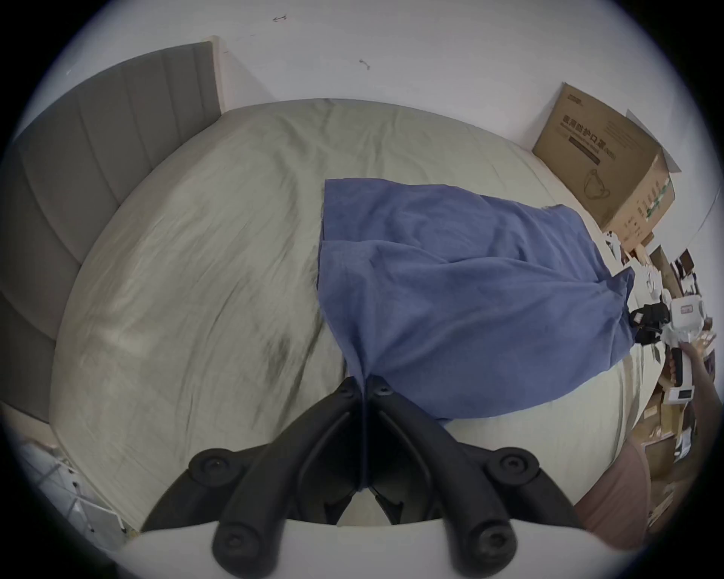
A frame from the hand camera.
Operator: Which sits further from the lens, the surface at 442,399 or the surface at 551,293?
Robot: The surface at 551,293 is deeper.
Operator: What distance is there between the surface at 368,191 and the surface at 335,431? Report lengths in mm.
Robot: That's roughly 268 millimetres.
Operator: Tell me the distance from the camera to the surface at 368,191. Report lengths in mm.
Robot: About 264 millimetres.
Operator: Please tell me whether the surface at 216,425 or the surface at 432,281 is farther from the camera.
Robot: The surface at 432,281 is more distant.
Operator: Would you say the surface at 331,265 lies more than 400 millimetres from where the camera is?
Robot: no
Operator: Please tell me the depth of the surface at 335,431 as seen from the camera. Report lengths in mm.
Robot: That's 69 millimetres.
